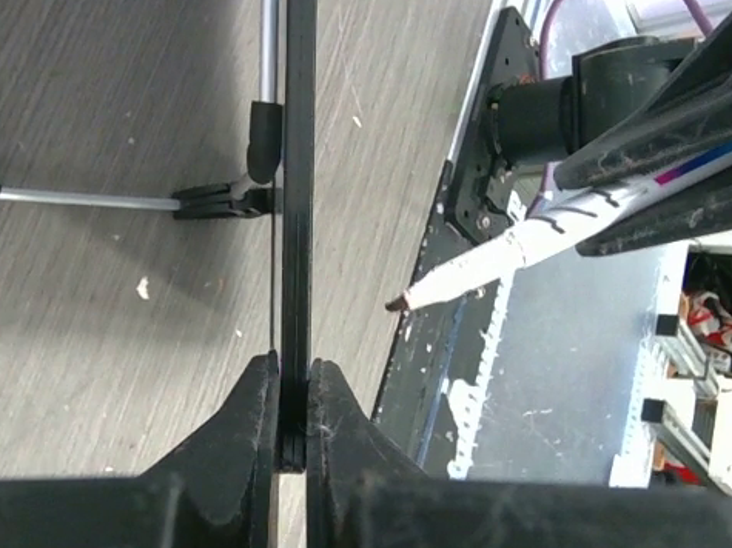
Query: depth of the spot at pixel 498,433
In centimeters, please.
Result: 56.5
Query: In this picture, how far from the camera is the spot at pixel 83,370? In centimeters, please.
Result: 27.7
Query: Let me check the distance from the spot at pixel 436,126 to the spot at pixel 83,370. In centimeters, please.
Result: 31.4
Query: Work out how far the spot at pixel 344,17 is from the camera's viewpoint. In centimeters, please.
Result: 41.0
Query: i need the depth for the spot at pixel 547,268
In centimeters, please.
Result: 63.6
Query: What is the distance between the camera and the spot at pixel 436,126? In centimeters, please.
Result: 49.3
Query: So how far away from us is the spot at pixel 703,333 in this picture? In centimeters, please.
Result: 367.2
